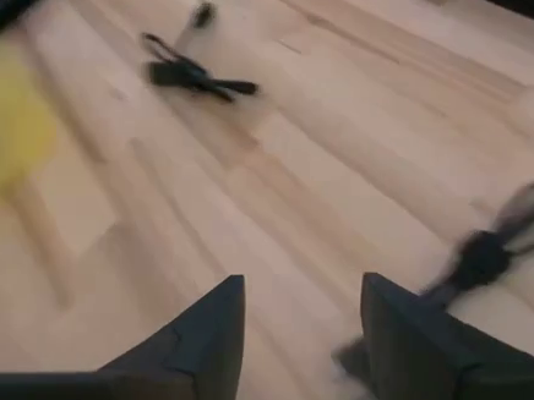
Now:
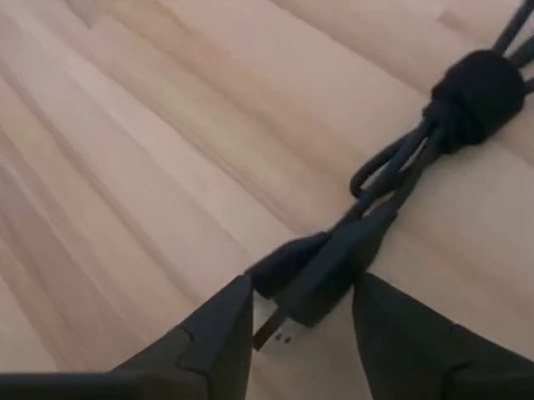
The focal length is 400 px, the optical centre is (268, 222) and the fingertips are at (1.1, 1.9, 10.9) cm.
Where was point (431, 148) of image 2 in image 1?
[453, 285]
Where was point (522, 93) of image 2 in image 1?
[507, 257]
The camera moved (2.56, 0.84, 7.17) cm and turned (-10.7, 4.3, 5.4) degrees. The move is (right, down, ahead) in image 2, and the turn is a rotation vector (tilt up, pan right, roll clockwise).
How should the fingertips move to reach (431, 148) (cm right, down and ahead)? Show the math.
In image 1: (453, 285)
Lens distortion: small
Without the rotation = (453, 285) rotated by (10.7, -4.3, -5.4) degrees = (418, 194)
Shift in y = 194 - 148 = 46 px
Pixels from centre = 194 - 222 = -28 px
Depth = (focal length * move down - pixels from centre * move ahead) / shift = (400 * 0.84 - (-28) * 7.17) / 46 = (336 - (-200.76)) / 46 = 536.76 / 46 = 11.7 cm
Right of the camera = (x - centre x) * depth / focal length = (431 - 268) * 11.7 / 400 = 4.8 cm
Down from the camera = (y - centre y) * depth / focal length = (148 - 222) * 11.7 / 400 = -2.2 cm
Offset = (right, down, depth) - fingertips = (4.8, -2.2, 11.7) - (1.1, 1.9, 10.9) = (3.7, -4.1, 0.8) cm
Between the fingers? no
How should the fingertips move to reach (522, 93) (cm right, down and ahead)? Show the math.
In image 1: (507, 257)
Lens distortion: small
Without the rotation = (507, 257) rotated by (10.7, -4.3, -5.4) degrees = (468, 162)
Shift in y = 162 - 93 = 69 px
Pixels from centre = 162 - 222 = -60 px
Depth = (focal length * move down - pixels from centre * move ahead) / shift = (400 * 0.84 - (-60) * 7.17) / 69 = (336 - (-430.2)) / 69 = 766.2 / 69 = 11.1 cm
Right of the camera = (x - centre x) * depth / focal length = (522 - 268) * 11.1 / 400 = 7.0 cm
Down from the camera = (y - centre y) * depth / focal length = (93 - 222) * 11.1 / 400 = -3.6 cm
Offset = (right, down, depth) - fingertips = (7.0, -3.6, 11.1) - (1.1, 1.9, 10.9) = (5.9, -5.5, 0.2) cm
Between the fingers? no
